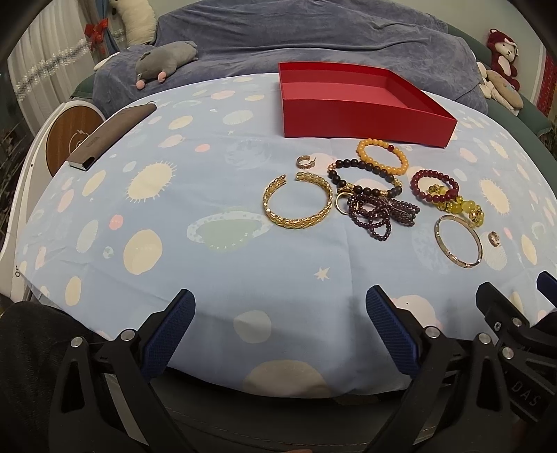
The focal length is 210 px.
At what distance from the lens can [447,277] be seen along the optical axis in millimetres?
131

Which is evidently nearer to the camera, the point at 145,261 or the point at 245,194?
the point at 145,261

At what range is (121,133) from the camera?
31.0cm

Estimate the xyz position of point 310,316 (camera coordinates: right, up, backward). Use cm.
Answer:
(2.0, -5.7, -12.7)

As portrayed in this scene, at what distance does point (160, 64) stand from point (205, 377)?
48.09 inches

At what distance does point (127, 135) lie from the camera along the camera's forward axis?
1.038ft

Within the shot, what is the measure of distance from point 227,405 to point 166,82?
3.861ft

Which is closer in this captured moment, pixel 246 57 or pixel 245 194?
pixel 245 194

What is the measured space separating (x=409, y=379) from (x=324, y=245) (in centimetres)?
11.8

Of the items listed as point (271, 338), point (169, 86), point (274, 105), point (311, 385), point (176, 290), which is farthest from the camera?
point (169, 86)

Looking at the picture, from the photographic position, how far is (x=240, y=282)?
5.73 inches

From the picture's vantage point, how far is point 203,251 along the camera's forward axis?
0.16 metres

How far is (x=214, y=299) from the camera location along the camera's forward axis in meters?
0.14

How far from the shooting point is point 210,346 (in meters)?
0.12

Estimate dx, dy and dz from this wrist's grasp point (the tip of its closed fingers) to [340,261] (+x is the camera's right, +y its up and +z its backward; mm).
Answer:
(44, 10, -17)

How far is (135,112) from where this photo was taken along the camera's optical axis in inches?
13.39

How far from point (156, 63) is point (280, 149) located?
1.07 m

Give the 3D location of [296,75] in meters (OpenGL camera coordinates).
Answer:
(0.035, 0.305, -0.355)

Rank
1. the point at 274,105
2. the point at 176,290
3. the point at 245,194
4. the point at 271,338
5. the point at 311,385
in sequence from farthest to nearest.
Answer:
1. the point at 274,105
2. the point at 245,194
3. the point at 176,290
4. the point at 271,338
5. the point at 311,385

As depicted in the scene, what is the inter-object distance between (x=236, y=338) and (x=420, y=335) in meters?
0.11

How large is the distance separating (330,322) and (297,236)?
0.07 m

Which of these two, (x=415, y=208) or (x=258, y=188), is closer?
(x=415, y=208)

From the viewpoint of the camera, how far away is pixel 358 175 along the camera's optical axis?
0.20 metres

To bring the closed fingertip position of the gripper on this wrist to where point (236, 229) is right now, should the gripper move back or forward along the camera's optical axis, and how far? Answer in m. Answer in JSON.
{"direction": "forward", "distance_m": 0.042}

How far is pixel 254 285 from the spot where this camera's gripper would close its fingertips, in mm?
22

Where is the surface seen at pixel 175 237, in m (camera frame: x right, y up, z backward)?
(-0.090, -0.009, -0.172)

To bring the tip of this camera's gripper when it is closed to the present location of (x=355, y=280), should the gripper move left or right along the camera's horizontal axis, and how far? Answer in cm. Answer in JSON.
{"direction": "right", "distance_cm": 5.3}
